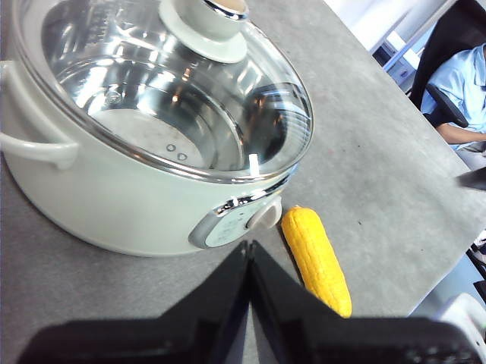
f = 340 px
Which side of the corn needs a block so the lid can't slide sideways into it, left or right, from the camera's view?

left

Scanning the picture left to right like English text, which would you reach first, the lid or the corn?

the lid

